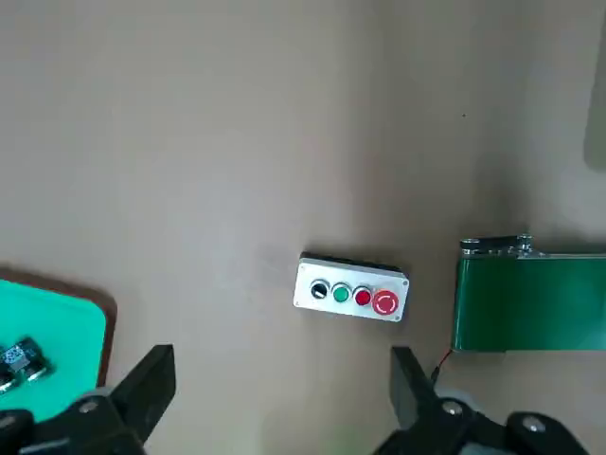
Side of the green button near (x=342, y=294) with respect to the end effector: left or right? right
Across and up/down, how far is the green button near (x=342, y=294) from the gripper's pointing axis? right 5.8 cm; down 9.1 cm
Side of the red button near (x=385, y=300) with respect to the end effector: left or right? right
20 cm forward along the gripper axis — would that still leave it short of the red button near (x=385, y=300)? yep
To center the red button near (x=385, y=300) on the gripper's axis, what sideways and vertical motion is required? right 12.2 cm; down 9.8 cm
